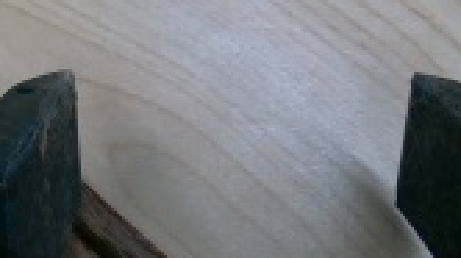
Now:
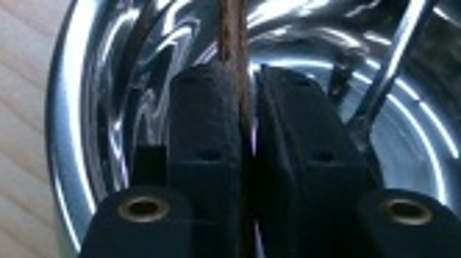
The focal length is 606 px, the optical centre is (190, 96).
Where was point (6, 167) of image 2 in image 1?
out of view
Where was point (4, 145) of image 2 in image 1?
out of view
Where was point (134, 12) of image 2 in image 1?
out of view
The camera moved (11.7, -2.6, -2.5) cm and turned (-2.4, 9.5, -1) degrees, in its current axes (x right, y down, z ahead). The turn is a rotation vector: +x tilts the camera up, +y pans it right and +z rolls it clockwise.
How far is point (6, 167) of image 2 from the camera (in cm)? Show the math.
Same point in image 1: out of view, so can't triangulate
Estimated depth ≈ 15.9 cm
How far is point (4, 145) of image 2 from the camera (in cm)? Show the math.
Same point in image 1: out of view, so can't triangulate
Estimated depth ≈ 16.2 cm
